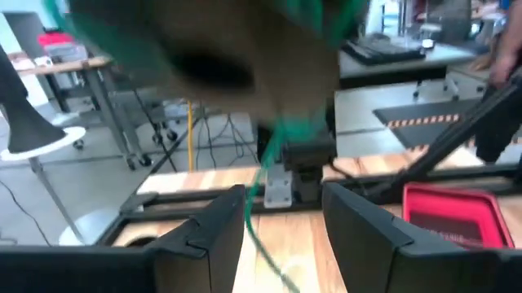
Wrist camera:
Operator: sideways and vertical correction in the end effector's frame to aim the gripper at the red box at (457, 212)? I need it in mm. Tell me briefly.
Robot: It's 280 mm to the right and 168 mm down.
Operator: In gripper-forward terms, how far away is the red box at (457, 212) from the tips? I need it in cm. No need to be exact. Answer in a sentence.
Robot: The gripper's remaining advance to be level with the red box at (457, 212) is 24 cm.
